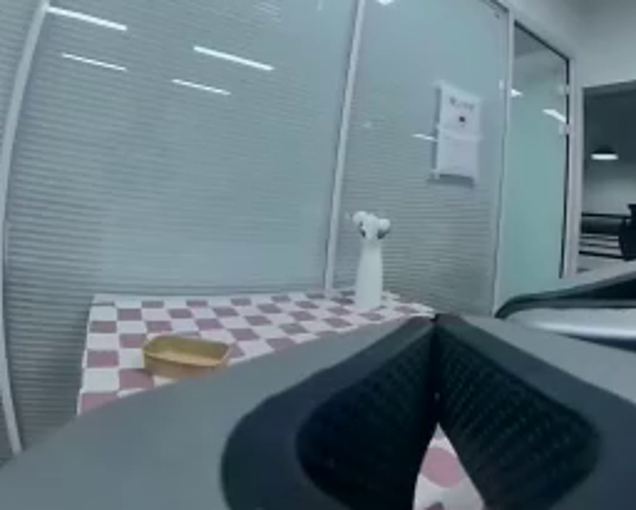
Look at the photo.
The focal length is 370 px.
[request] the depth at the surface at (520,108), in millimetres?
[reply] The range from the camera to the surface at (520,108) is 1931 mm.
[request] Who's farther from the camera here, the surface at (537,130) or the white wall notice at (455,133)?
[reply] Out of the surface at (537,130) and the white wall notice at (455,133), the one further from the camera is the surface at (537,130).
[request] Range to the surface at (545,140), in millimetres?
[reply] Seen from the camera, the surface at (545,140) lies at a depth of 2108 mm.
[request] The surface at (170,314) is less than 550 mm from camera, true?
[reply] No
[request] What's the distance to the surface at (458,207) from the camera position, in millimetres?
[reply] The distance between the lens and the surface at (458,207) is 1771 mm.
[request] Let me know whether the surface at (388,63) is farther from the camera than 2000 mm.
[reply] No
